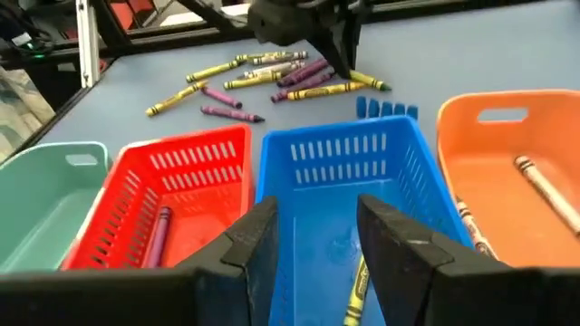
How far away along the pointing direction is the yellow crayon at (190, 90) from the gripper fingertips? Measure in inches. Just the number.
12.2
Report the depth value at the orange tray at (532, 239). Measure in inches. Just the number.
7.5
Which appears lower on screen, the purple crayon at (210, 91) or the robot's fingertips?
The robot's fingertips
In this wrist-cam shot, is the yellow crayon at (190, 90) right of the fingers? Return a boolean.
False
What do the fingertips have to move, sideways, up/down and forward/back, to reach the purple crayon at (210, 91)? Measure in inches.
4.6 to the left, then 0.3 up, then 11.9 forward
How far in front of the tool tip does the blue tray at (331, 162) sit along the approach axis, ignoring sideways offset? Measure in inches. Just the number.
5.1
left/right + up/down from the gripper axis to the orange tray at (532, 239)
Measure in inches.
5.8 to the right, then 2.3 down
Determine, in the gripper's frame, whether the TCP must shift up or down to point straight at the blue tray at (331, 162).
down
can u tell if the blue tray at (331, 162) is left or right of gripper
right
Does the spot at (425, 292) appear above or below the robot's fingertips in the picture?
Below
